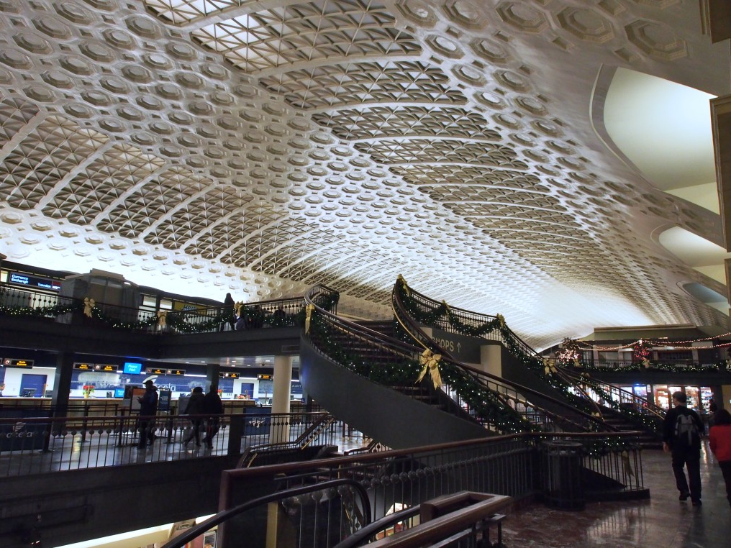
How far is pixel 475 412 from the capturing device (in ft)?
31.5

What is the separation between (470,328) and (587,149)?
6.97 metres

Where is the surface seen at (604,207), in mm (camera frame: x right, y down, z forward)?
(10176, -2842, 21842)

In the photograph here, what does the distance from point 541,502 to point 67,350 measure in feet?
55.2

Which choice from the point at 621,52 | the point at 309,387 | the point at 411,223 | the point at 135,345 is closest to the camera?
the point at 621,52

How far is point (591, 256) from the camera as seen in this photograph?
33.1 metres

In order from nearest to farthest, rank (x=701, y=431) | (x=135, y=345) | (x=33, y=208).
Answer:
(x=701, y=431)
(x=135, y=345)
(x=33, y=208)

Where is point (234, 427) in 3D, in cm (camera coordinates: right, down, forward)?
(-333, 392, 1304)

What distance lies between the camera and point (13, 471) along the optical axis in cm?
938

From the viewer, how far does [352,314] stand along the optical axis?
49.7 metres

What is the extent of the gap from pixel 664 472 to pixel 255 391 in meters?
25.3

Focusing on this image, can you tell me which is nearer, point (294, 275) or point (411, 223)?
point (411, 223)

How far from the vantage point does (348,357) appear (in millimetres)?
11515

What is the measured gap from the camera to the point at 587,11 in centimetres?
1058

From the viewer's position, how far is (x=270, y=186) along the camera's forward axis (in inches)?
1121

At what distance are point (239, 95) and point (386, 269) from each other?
26.3 meters

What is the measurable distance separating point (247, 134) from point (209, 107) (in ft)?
7.20

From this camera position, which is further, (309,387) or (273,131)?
(273,131)

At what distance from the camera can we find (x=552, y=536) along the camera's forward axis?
221 inches

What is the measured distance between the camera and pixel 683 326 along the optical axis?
48.7m

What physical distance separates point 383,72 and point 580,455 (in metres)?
14.8

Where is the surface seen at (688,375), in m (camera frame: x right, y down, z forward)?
(17.40, 5.44, 27.55)

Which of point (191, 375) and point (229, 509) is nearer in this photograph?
point (229, 509)
